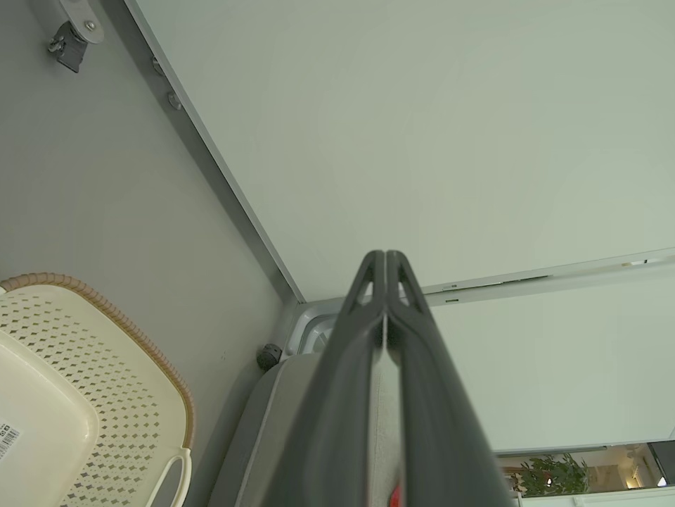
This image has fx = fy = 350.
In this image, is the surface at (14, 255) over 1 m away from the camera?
Nope

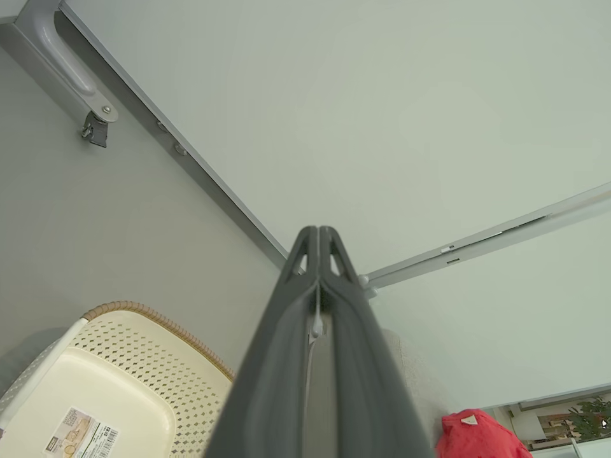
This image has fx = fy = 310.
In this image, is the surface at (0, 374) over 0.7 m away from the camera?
Nope

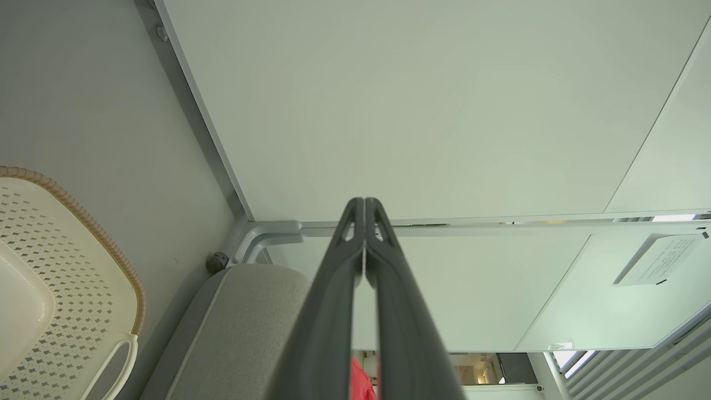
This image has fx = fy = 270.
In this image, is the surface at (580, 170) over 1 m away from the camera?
Nope

